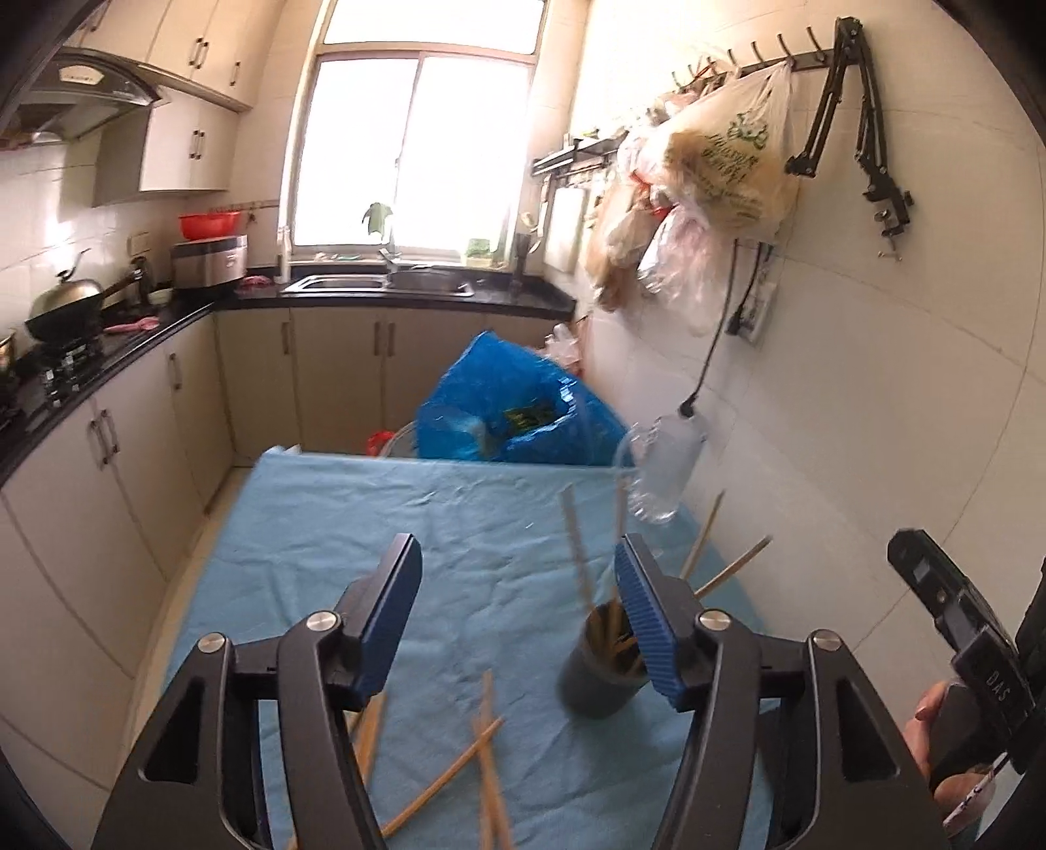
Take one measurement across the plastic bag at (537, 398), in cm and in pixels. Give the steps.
Actual size ≈ 37.6 cm
Opposite edges: (432, 394), (602, 402)
Size in pixels = √((602 − 432)² + (402 − 394)²) = 170 px
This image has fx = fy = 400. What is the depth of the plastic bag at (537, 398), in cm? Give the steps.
Depth = focal length × actual size / size in pixels = 400 × 37.6 / 170 = 88.5 cm
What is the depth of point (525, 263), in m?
1.799
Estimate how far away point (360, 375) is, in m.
1.456
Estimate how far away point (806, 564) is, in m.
0.477
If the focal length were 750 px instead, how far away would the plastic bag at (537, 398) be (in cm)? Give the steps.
Depth = focal length × actual size / size in pixels = 750 × 37.6 / 170 = 165.9 cm
